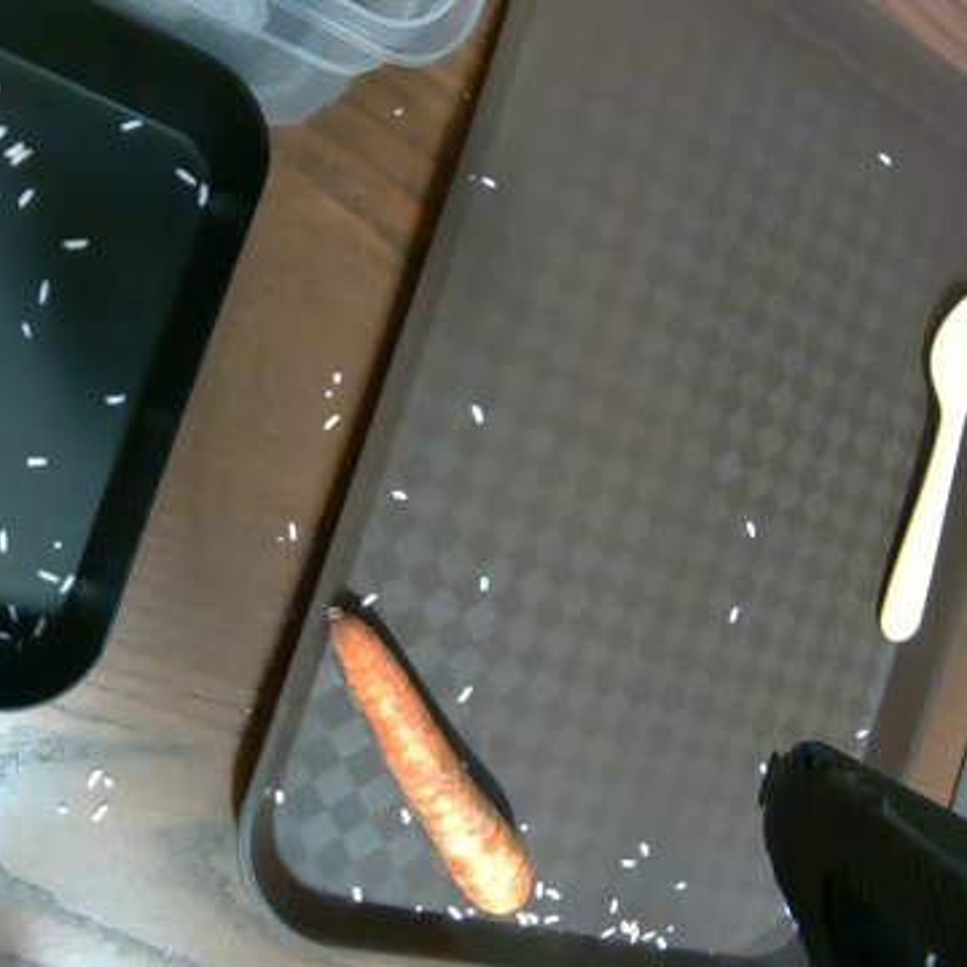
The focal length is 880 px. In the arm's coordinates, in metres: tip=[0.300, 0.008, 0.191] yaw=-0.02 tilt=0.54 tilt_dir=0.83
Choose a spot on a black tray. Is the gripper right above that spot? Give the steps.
Black tray: at (702, 267)
Spot straight below the gripper: (138, 553)
Gap right in the picture ≈ 0.218 m
Gap up in the picture ≈ 0.107 m
Picture right, in the arm's axes = (cos(yaw), sin(yaw)) = (cos(-0.02), sin(-0.02)) = (1.000, -0.020)
Picture up, in the arm's axes = (-sin(yaw), cos(yaw)) = (0.020, 1.000)
Move = gap right * picture right + gap up * picture up = 0.218 * (1.000, -0.020) + 0.107 * (0.020, 1.000) = (0.220, 0.103) m
Goal = tip + move = (0.300, 0.008) + (0.220, 0.103) = (0.520, 0.111) m
Distance to move = sqrt(0.220^2 + 0.103^2) = 0.243 m
Lined up (within 0.02 m)? 0.243 >= 0.02, so no
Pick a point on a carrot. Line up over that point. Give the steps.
Carrot: at (463, 823)
Spot straight below the gripper: (138, 553)
Gap right in the picture ≈ 0.105 m
Gap up in the picture ≈ -0.094 m
Picture right, in the arm's axes = (cos(yaw), sin(yaw)) = (cos(-0.02), sin(-0.02)) = (1.000, -0.020)
Picture up, in the arm's axes = (-sin(yaw), cos(yaw)) = (0.020, 1.000)
Move = gap right * picture right + gap up * picture up = 0.105 * (1.000, -0.020) + (-0.094) * (0.020, 1.000) = (0.103, -0.096) m
Goal = tip + move = (0.300, 0.008) + (0.103, -0.096) = (0.403, -0.088) m
Distance to move = sqrt(0.103^2 + (-0.096)^2) = 0.141 m
Lined up before moving (within 0.02 m)? 0.141 >= 0.02, so no
